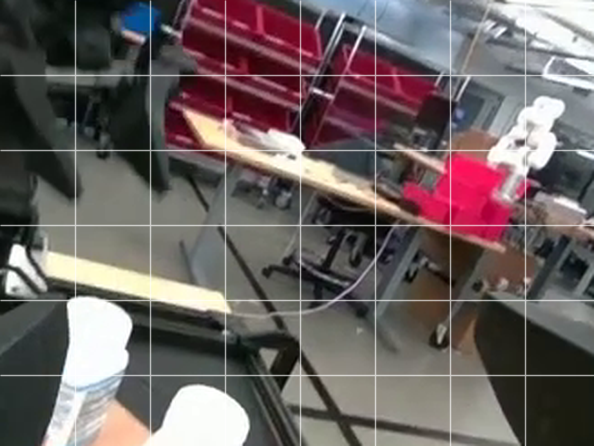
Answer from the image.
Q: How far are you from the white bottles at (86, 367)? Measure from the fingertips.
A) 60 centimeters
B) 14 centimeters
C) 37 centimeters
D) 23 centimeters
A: D)
